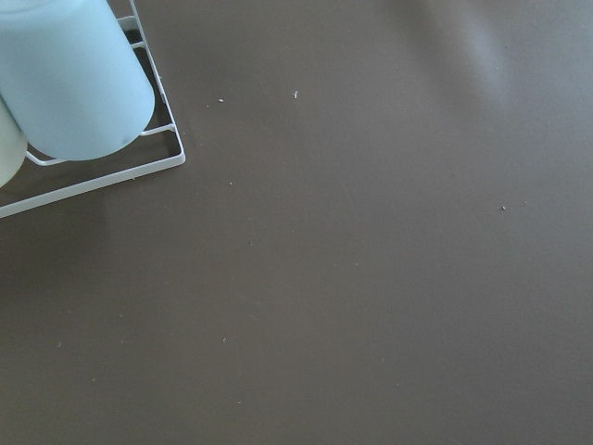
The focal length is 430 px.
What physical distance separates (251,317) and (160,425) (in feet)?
0.301

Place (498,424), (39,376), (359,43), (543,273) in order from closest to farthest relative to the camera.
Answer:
(39,376)
(498,424)
(543,273)
(359,43)

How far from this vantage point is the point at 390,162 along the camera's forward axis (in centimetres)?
35.7

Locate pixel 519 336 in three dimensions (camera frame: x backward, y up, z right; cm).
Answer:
(-33.3, -8.6, 17.2)

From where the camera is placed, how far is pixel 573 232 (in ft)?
1.188

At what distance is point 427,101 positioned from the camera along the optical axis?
1.237ft

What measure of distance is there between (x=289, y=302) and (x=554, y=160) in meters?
0.265

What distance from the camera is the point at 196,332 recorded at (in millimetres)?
304

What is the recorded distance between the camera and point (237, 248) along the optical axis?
32.2cm

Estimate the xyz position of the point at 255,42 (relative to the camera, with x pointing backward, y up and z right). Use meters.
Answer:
(-0.370, 0.157, -0.036)

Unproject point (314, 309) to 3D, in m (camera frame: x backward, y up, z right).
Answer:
(-0.318, -0.062, 0.013)

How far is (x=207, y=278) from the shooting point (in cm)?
31.4

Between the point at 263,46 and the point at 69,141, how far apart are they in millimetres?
203

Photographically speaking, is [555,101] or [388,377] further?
[555,101]

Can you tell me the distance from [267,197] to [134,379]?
15.9 cm

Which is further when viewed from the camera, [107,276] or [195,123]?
[195,123]

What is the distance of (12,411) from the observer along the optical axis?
0.276 m

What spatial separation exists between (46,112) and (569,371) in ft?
1.282

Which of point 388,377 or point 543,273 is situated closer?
point 388,377

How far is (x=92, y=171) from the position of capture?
0.323 meters

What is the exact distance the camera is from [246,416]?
294 mm

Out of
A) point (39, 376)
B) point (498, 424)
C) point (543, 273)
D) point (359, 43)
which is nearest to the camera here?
point (39, 376)

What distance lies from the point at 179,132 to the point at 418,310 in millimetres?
231
